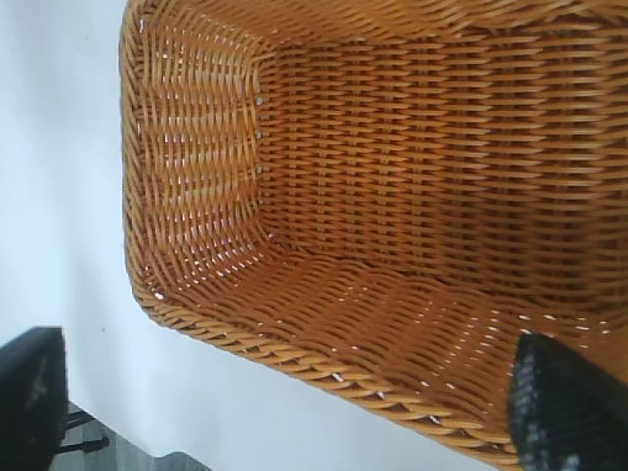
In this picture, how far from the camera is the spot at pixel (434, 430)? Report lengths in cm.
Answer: That's 22.9 cm.
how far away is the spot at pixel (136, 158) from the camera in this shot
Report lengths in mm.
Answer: That's 344 mm.
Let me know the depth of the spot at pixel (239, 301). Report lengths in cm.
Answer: Estimated at 33.4 cm.
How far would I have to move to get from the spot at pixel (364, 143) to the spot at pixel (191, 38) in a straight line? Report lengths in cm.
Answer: My estimate is 11.1 cm.
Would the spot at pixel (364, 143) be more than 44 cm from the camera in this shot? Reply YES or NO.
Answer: NO.
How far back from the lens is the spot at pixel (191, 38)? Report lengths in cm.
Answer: Approximately 34.0 cm.
